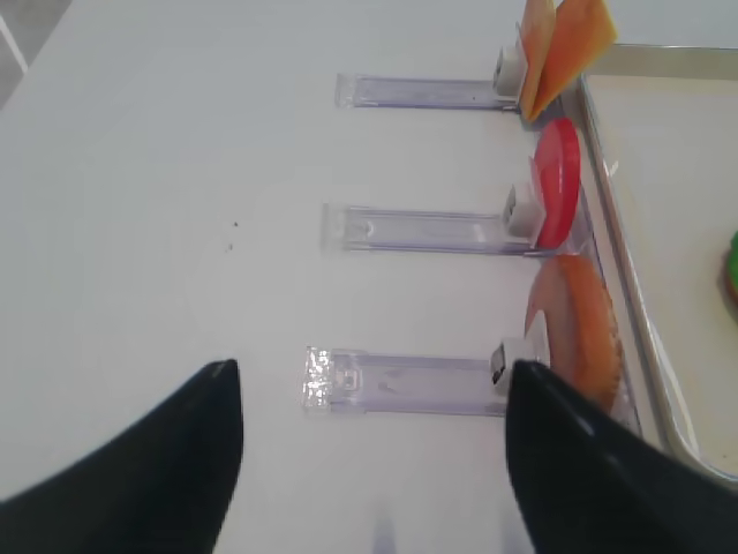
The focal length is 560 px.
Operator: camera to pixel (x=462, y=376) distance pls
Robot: About 33.2 centimetres from the camera.
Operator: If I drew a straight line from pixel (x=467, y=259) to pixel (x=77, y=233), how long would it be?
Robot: About 27.1 centimetres, straight-line.
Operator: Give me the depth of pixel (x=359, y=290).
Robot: It's about 36.9 centimetres away.
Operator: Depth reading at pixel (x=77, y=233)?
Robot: Looks like 39.6 centimetres.
